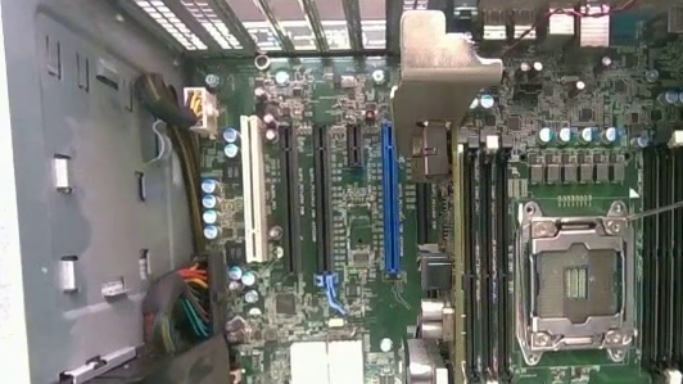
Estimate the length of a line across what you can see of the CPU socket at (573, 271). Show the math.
Actual size ≈ 8.2 cm
Opposite edges: (573, 217), (575, 348)
Apparent size = √((575 - 573)² + (348 - 217)²) = 131 px
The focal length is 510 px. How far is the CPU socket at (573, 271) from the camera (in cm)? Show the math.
Distance from the camera = focal length · actual size / apparent size = 510 · 8.2 / 131 = 31.9 cm
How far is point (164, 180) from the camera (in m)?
0.28
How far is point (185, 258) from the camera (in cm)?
29.7
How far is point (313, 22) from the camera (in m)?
0.26
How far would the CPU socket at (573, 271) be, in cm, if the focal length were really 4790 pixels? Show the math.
Distance from the camera = focal length · actual size / apparent size = 4790 · 8.2 / 131 = 299.8 cm
